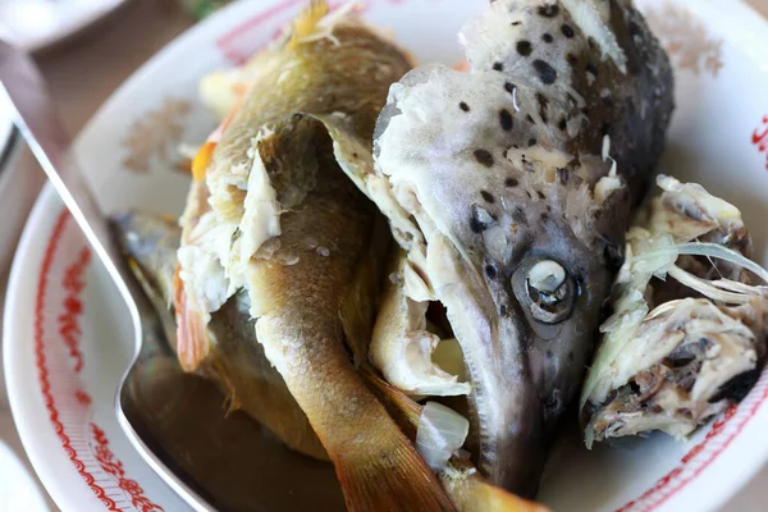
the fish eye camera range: 27 cm
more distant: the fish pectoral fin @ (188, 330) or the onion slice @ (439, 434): the fish pectoral fin
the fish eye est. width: 2 cm
